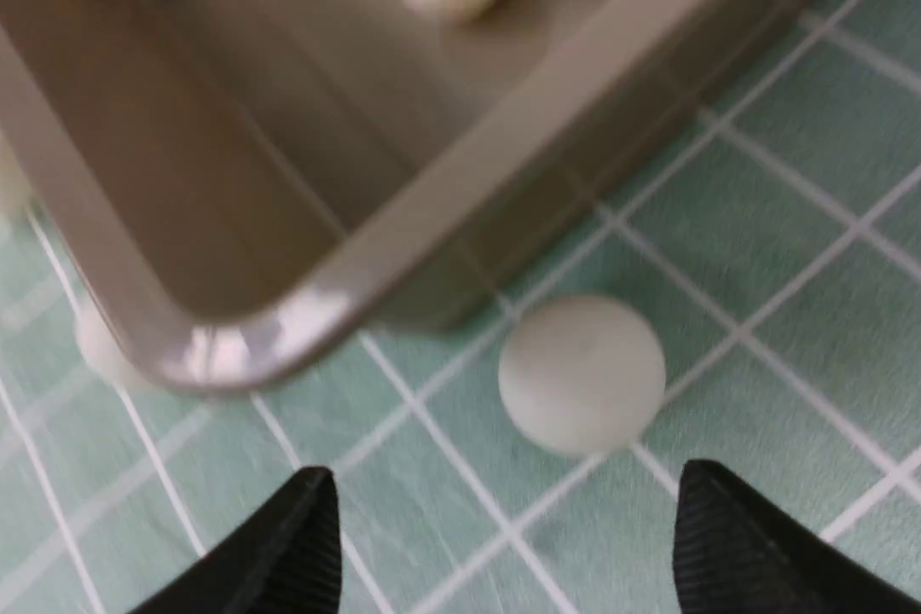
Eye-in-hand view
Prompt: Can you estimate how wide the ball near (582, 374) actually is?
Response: 0.041m.

